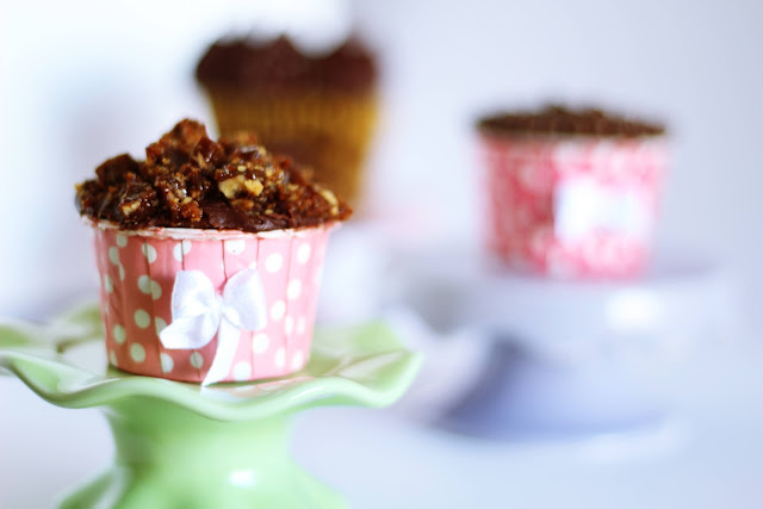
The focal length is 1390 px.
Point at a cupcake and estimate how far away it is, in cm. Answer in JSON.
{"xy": [208, 256], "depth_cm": 34.2}
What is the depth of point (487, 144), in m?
0.522
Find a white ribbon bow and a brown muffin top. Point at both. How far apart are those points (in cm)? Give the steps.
White ribbon bow: pixel (215, 316), depth ≈ 33.9 cm
Brown muffin top: pixel (208, 186), depth ≈ 34.3 cm
Difference across the image ≈ 3.2 cm
Depth difference = 34.3 - 33.9 = 0.4 cm
Straight-line distance = sqrt(difference across the image^2 + depth difference^2) = sqrt(3.2^2 + 0.4^2) = 3.2 cm
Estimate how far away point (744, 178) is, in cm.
66.8
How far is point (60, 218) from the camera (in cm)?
52.3
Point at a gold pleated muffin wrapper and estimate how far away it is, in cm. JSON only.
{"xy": [306, 130], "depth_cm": 55.5}
